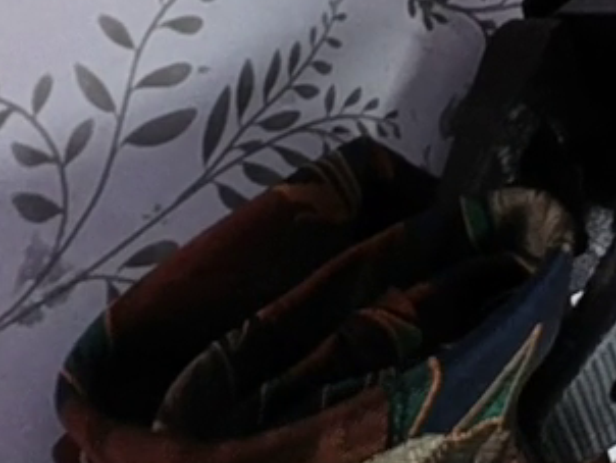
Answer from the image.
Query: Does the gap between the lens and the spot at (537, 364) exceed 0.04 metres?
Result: Yes.
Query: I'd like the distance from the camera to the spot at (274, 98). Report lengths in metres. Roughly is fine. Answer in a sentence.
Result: Looking through the camera, the spot at (274, 98) is about 0.12 metres away.
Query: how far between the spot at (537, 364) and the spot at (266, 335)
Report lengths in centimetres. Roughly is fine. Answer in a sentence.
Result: Measured in 3D, the distance from the spot at (537, 364) to the spot at (266, 335) is 4 centimetres.
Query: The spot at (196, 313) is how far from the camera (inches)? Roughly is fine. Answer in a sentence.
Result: Seen from the camera, the spot at (196, 313) lies at a depth of 4 inches.
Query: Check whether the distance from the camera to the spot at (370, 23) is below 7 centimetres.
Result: No.
